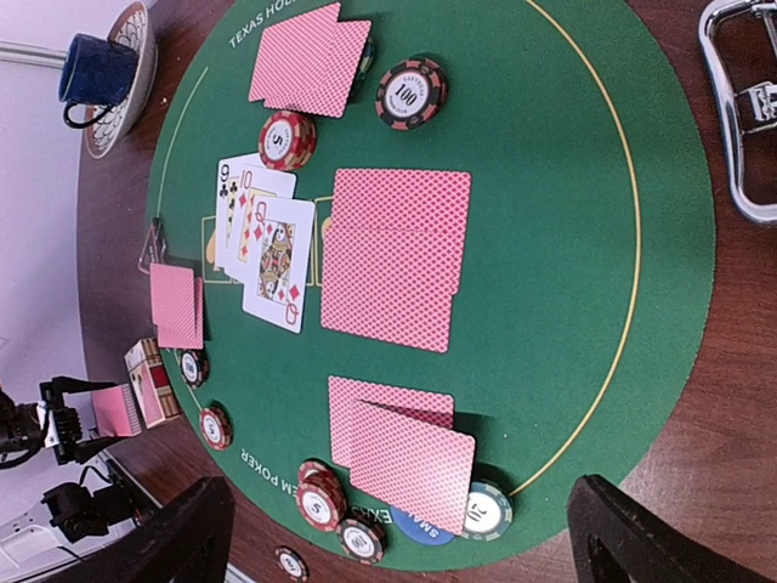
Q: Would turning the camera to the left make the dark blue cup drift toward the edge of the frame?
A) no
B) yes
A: A)
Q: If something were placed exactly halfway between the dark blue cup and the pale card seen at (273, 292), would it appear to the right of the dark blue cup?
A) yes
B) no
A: A)
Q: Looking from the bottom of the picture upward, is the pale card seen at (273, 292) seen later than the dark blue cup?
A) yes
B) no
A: B)
